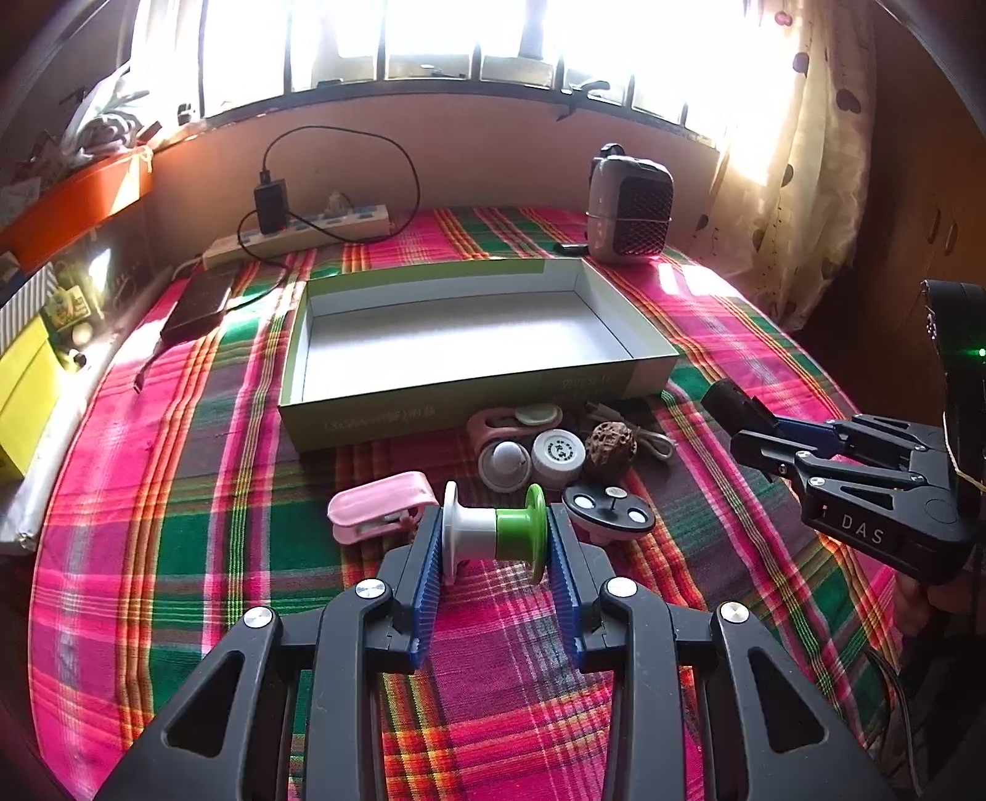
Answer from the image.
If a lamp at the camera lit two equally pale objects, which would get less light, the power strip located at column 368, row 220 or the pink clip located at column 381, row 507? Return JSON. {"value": "the power strip"}
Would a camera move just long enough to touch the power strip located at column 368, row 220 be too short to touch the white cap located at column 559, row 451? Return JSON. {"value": "no"}
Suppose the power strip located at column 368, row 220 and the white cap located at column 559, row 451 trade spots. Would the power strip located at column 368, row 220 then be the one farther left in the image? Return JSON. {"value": "no"}
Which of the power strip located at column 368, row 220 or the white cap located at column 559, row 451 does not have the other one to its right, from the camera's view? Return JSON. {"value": "the white cap"}
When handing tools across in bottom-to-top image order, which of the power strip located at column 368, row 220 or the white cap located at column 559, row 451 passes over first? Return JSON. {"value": "the white cap"}
